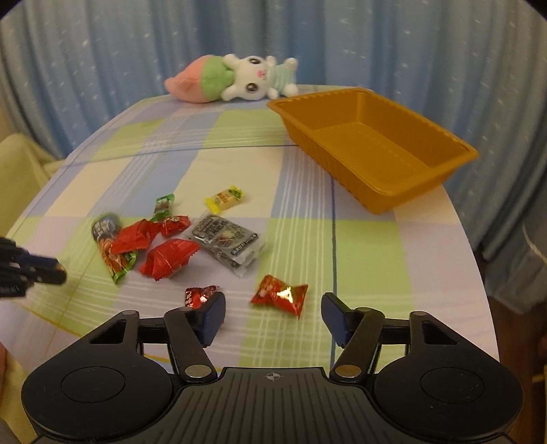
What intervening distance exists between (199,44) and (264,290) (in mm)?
871

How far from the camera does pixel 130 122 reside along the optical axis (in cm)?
58.1

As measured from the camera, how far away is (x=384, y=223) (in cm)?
27.3

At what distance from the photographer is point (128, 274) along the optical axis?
249 mm

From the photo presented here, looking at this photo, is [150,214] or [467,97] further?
[467,97]

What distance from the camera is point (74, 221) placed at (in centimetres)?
32.2

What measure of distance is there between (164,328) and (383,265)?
0.700 ft

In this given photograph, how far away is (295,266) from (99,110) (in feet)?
3.676

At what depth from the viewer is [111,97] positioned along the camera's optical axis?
797mm

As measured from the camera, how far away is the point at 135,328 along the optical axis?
74 mm

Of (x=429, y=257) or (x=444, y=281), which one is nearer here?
(x=444, y=281)

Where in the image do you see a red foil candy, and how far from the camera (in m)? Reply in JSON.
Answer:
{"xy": [280, 295], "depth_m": 0.205}

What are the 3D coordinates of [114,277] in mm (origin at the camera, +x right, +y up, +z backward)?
(-169, -44, -235)

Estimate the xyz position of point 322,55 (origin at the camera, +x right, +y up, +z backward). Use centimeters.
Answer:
(16.0, 57.7, -65.7)

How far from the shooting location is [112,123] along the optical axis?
60.9 centimetres

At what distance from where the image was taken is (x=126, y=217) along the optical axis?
1.031ft

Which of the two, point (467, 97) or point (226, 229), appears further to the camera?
point (467, 97)
